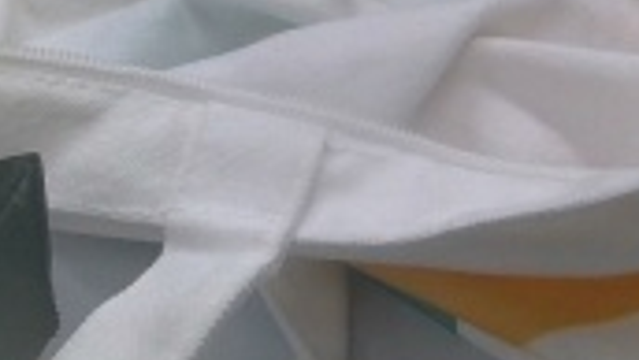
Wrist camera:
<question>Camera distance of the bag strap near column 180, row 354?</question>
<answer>10.0cm</answer>
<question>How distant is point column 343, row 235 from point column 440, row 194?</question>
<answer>2.0cm</answer>
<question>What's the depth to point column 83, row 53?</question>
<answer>21.5cm</answer>
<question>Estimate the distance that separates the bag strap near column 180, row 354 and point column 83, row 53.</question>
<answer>13.7cm</answer>
